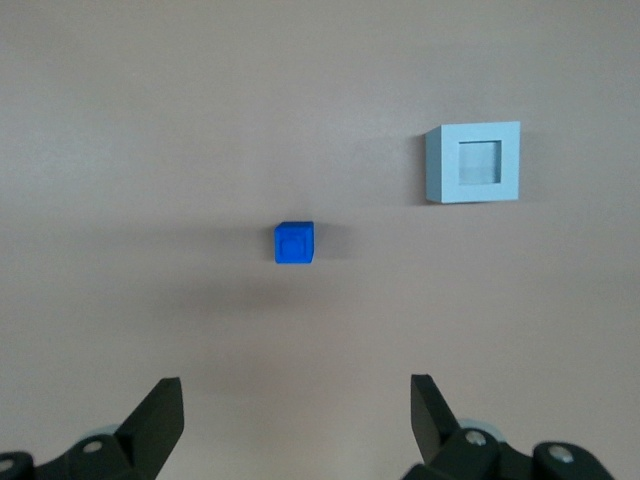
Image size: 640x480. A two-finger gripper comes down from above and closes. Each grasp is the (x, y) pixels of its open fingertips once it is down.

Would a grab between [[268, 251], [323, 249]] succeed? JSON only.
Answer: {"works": true}

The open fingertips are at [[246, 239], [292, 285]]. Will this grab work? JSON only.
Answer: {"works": false, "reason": "slips"}

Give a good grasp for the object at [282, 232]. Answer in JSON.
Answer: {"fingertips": [[269, 242], [321, 242]]}

